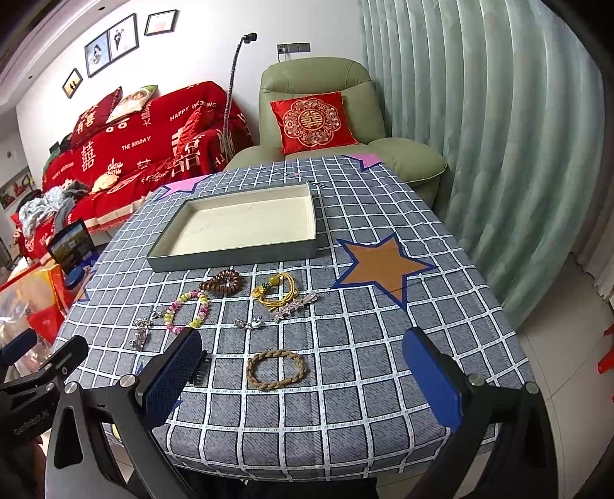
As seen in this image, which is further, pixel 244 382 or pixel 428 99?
pixel 428 99

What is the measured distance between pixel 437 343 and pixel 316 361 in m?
0.14

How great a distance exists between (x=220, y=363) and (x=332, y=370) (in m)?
0.12

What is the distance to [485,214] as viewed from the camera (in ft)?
2.30

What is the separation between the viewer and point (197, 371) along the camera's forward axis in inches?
8.75

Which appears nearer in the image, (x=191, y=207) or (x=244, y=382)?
(x=244, y=382)

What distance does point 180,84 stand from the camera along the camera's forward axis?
4.629 ft

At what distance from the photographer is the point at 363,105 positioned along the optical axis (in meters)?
1.24

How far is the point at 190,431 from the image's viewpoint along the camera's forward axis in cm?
16.4

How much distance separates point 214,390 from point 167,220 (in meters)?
0.45

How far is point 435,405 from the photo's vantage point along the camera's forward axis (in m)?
0.06

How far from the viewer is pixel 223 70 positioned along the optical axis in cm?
140.3

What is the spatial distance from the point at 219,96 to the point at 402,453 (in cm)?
199.4

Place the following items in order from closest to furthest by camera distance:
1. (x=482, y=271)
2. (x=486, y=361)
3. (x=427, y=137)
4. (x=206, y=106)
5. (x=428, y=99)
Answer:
1. (x=486, y=361)
2. (x=482, y=271)
3. (x=428, y=99)
4. (x=427, y=137)
5. (x=206, y=106)

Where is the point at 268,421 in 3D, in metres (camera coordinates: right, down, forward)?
(-0.035, 0.162, 0.180)

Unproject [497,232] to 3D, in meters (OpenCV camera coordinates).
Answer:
(0.660, -0.070, 0.631)

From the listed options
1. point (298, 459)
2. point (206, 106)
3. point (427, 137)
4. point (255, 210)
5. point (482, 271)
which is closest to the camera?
point (298, 459)

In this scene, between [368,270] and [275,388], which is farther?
[368,270]

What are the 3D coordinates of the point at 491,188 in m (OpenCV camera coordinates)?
(0.656, -0.226, 0.638)

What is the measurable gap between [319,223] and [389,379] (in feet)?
0.95

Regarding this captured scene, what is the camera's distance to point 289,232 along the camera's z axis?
1.347 ft

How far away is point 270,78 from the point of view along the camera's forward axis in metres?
1.22

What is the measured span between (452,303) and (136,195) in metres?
1.49
